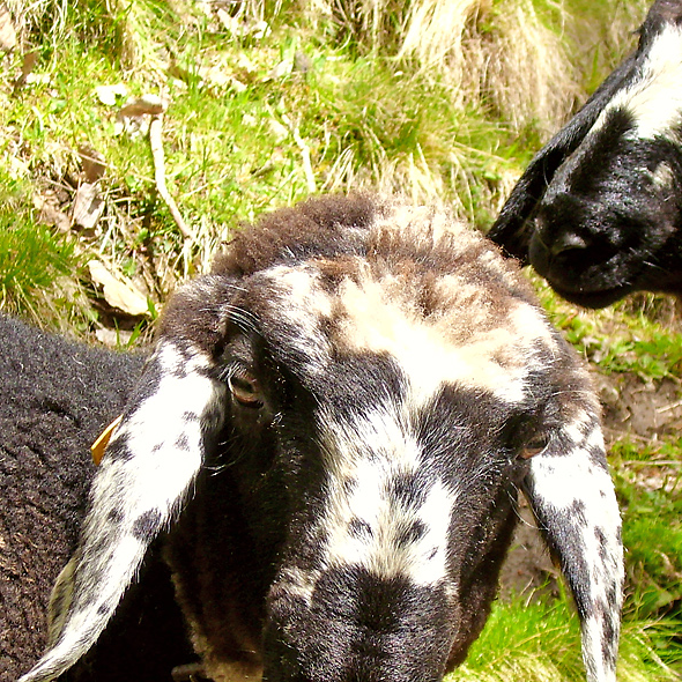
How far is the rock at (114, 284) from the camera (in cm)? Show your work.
Endpoints: (87, 266), (149, 313)
Actual size ≈ 29.6 cm
Size in pixels = √((149 − 87)² + (313 − 266)²) = 78 px
Focal length ≈ 1320 px
Depth = focal length × actual size / size in pixels = 1320 × 29.6 / 78 = 500.9 cm
